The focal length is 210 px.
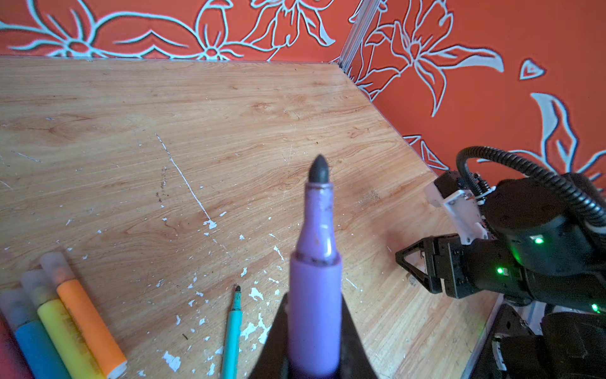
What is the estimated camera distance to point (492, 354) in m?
0.332

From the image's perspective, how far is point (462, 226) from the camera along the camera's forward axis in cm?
28.0

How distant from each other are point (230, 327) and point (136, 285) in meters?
0.112

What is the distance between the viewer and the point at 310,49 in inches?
26.21

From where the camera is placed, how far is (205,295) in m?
0.251

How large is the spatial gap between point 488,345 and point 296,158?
433 mm

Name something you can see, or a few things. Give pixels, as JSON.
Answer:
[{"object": "blue pen", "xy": [32, 344]}, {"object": "pink pen", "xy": [5, 356]}]

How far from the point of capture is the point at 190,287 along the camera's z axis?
9.85 inches

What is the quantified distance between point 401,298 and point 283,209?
23.0 centimetres

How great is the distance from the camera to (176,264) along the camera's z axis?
0.258m

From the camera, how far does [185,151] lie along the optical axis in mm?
345

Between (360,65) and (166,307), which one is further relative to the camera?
(360,65)

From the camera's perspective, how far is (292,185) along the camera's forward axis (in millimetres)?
383

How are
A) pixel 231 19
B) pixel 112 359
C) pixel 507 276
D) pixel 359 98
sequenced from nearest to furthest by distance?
pixel 112 359 → pixel 507 276 → pixel 231 19 → pixel 359 98

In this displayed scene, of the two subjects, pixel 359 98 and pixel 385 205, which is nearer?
pixel 385 205

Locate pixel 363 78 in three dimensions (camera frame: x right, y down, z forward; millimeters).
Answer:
(194, -342, 754)

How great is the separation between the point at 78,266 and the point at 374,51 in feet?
2.673

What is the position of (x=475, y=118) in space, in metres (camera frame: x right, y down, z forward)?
(0.425, -0.151, 0.540)
